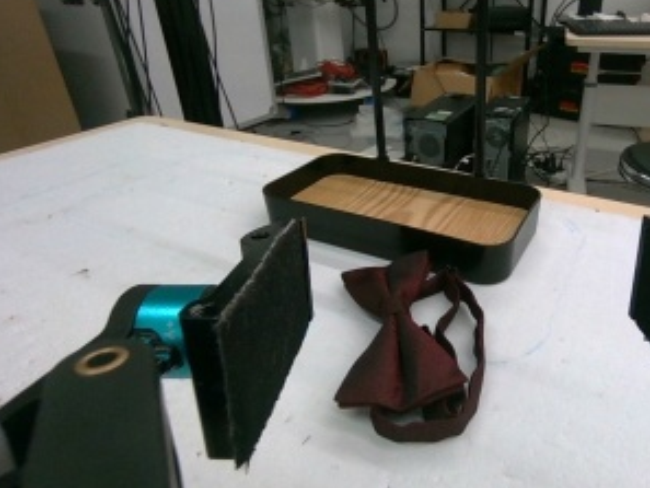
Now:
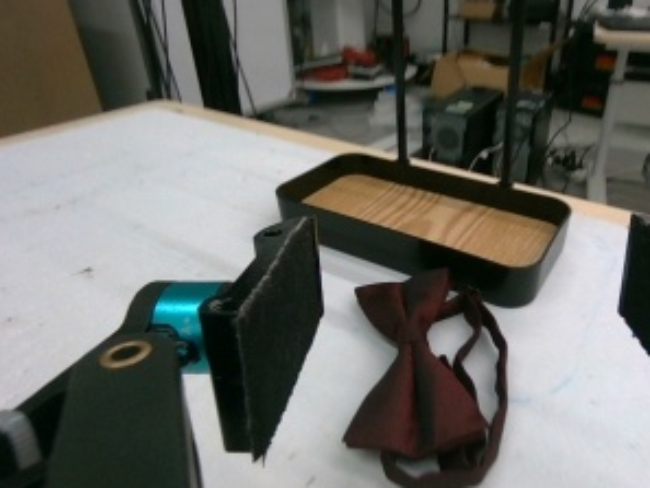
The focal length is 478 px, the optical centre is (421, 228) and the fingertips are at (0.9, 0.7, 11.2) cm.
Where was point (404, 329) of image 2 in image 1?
[387, 303]
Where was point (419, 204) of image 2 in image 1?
[399, 198]
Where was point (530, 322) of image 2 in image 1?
[506, 296]
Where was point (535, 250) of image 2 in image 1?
[508, 231]
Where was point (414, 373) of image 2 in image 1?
[398, 339]
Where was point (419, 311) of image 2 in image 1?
[401, 288]
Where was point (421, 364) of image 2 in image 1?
[404, 331]
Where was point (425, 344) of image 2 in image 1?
[408, 316]
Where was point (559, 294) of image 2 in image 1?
[532, 271]
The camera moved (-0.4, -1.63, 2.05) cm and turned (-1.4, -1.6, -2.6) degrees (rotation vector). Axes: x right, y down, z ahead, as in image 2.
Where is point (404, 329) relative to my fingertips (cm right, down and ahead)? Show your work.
Match in image 1: (387, 303)
Lens distortion: small
Corrected for the turn = (387, 303) rotated by (1.4, 1.6, 2.6) degrees = (397, 290)
Shift in y = 290 - 329 = -39 px
Pixels from centre = 290 - 228 = 62 px
Depth = (focal length * move down - pixels from centre * move ahead) / shift = (478 * (-1.63) - 62 * 2.05) / (-39) = (-779.14 - 127.1) / (-39) = -906.24 / (-39) = 23.2 cm
Right of the camera = (x - centre x) * depth / focal length = (404 - 421) * 23.2 / 478 = -0.8 cm
Down from the camera = (y - centre y) * depth / focal length = (329 - 228) * 23.2 / 478 = 4.9 cm
From the fingertips = (right, down, depth) - fingertips = (-0.8, 4.9, 23.2) - (0.9, 0.7, 11.2) = (-1.7, 4.2, 12.0) cm
Between the fingers? no
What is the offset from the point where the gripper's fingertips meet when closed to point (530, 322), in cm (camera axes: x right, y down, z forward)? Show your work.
Match in image 1: (506, 296)
Lens distortion: small
Corrected for the turn = (506, 296) rotated by (1.4, 1.6, 2.6) degrees = (517, 289)
Shift in y = 289 - 322 = -33 px
Pixels from centre = 289 - 228 = 61 px
Depth = (focal length * move down - pixels from centre * move ahead) / shift = (478 * (-1.63) - 61 * 2.05) / (-33) = (-779.14 - 125.05) / (-33) = -904.19 / (-33) = 27.4 cm
Right of the camera = (x - centre x) * depth / focal length = (530 - 421) * 27.4 / 478 = 6.2 cm
Down from the camera = (y - centre y) * depth / focal length = (322 - 228) * 27.4 / 478 = 5.4 cm
From the fingertips = (right, down, depth) - fingertips = (6.2, 5.4, 27.4) - (0.9, 0.7, 11.2) = (5.3, 4.7, 16.2) cm
Between the fingers? no
